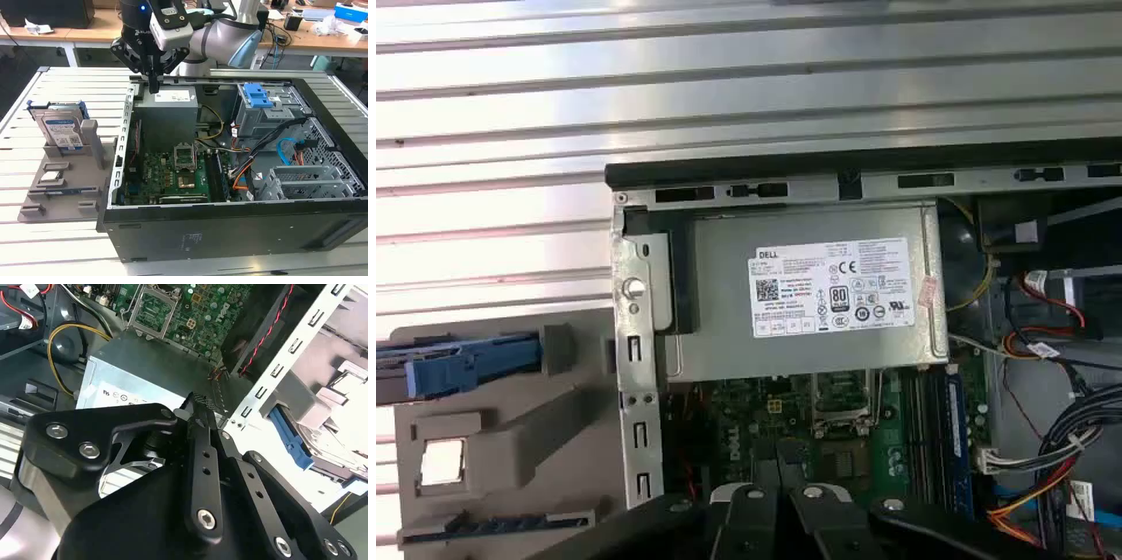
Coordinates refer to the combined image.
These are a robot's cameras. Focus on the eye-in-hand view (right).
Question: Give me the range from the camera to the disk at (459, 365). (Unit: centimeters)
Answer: Approximately 23.5 centimeters

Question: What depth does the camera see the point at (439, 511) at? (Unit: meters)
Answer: Approximately 0.356 meters

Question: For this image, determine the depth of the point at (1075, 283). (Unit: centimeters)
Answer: Approximately 29.4 centimeters

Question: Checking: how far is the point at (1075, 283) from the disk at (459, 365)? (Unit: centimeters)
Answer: Approximately 36.6 centimeters

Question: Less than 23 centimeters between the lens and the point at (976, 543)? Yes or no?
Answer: Yes

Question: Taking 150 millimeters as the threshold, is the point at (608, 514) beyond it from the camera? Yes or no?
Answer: Yes

